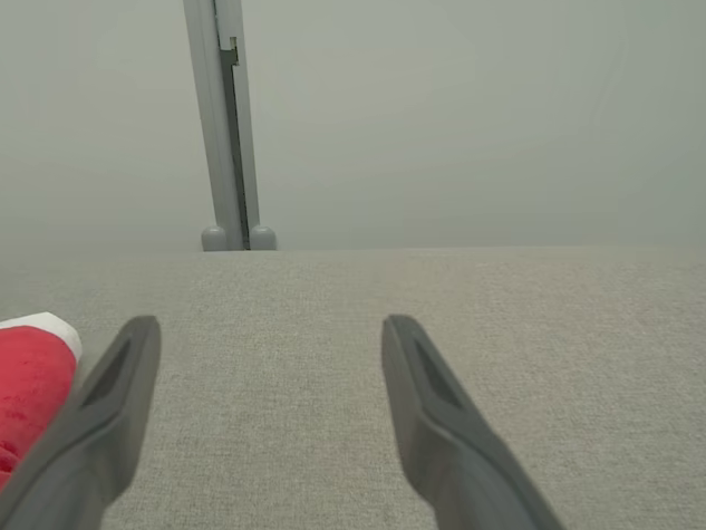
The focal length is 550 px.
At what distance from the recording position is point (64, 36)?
0.668m

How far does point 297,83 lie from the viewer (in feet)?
2.343

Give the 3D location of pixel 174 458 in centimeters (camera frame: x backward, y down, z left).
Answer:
(-26.9, 9.9, 9.1)

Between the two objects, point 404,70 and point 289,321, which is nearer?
point 289,321

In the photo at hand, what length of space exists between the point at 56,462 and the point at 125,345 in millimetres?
28

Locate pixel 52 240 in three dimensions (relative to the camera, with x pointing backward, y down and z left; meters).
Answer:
(-0.815, -0.040, 0.477)

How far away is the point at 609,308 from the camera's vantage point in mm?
406

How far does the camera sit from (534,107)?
2.432 feet

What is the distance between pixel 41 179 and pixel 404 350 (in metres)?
0.826

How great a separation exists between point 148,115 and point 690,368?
660 millimetres

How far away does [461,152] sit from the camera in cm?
76.8

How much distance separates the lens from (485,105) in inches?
29.04

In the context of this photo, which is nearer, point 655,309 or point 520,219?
point 655,309

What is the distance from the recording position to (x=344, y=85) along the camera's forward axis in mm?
718

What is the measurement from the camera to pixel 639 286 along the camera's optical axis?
1.439ft

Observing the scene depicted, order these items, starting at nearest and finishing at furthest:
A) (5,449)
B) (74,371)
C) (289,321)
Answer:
(5,449) < (74,371) < (289,321)

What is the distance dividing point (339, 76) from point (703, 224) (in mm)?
537

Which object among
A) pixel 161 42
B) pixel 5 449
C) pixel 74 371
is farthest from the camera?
pixel 161 42

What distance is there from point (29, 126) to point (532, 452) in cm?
75.7

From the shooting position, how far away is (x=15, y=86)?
0.695m

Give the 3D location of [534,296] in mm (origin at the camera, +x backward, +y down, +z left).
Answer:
(-417, 23, -127)

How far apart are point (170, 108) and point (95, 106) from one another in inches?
4.14

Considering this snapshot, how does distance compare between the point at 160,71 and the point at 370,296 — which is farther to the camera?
the point at 160,71
